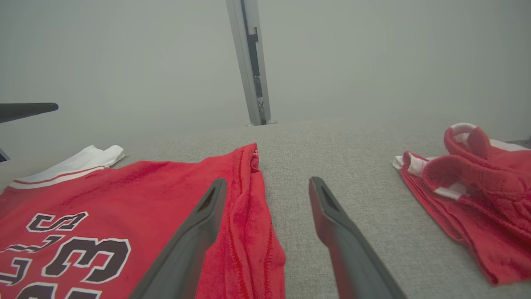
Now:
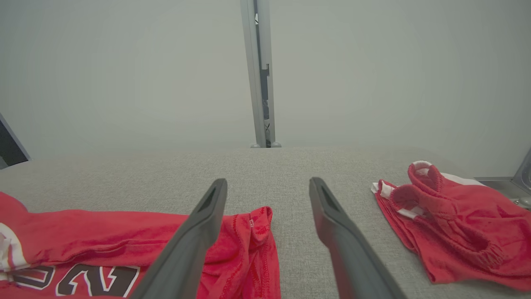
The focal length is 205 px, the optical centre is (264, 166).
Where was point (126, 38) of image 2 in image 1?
[89, 11]
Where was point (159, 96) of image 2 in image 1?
[136, 76]
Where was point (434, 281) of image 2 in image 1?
[495, 283]
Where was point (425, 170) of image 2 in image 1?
[464, 135]
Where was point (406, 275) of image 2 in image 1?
[457, 277]
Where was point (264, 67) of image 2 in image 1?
[251, 32]
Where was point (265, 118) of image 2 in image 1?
[258, 95]
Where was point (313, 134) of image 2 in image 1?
[312, 107]
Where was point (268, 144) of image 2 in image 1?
[263, 123]
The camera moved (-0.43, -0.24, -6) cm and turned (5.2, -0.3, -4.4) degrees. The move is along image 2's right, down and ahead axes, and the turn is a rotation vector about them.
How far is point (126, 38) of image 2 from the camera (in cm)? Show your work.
Match in image 1: (89, 11)
Lens distortion: too large to triangulate
Estimated depth ≈ 60.6 cm
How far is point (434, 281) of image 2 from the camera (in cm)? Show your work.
Match in image 1: (495, 283)
Lens distortion: too large to triangulate
Estimated depth ≈ 17.9 cm
